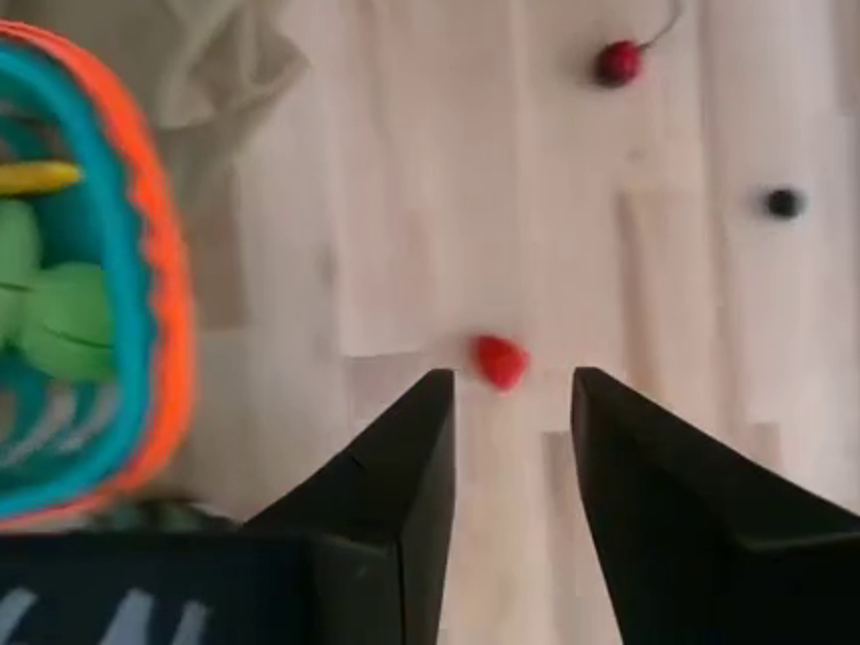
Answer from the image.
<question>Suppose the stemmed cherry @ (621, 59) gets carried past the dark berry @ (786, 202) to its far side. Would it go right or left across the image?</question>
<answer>right</answer>
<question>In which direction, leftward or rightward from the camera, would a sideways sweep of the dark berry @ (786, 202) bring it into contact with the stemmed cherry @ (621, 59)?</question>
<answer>leftward</answer>
